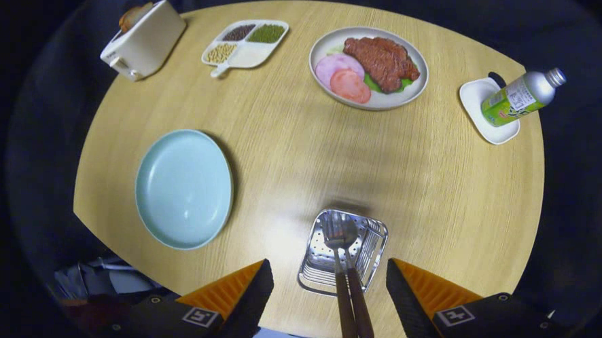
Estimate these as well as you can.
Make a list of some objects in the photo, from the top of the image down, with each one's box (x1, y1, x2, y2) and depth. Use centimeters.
- white divided dish: [201, 20, 289, 77], 32.8 cm
- white oval plate: [309, 26, 428, 110], 32.7 cm
- cooked meat steak: [362, 37, 419, 80], 30.8 cm
- cooked meat steak: [344, 38, 404, 93], 30.4 cm
- tomato slice: [330, 69, 372, 104], 31.4 cm
- white divided dish: [459, 77, 520, 145], 32.3 cm
- light blue plate: [135, 130, 232, 250], 29.7 cm

